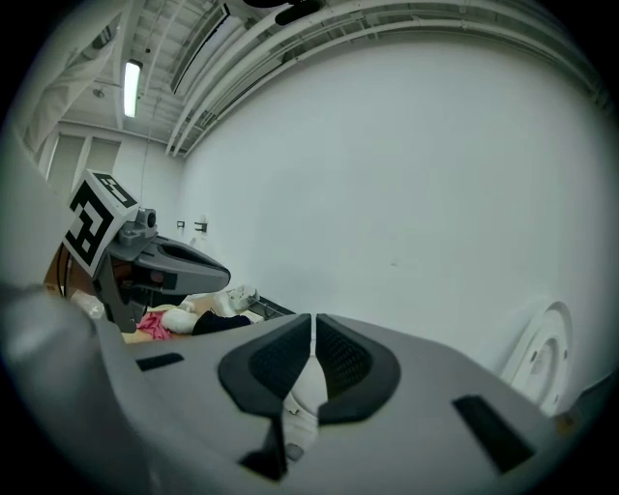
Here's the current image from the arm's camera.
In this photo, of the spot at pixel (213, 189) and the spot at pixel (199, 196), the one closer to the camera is the spot at pixel (213, 189).
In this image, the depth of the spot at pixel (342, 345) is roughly 0.08 meters.
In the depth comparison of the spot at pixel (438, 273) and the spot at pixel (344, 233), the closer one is the spot at pixel (438, 273).
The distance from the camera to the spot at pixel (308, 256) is 0.67 meters.
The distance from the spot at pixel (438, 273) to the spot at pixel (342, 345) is 0.52 meters.
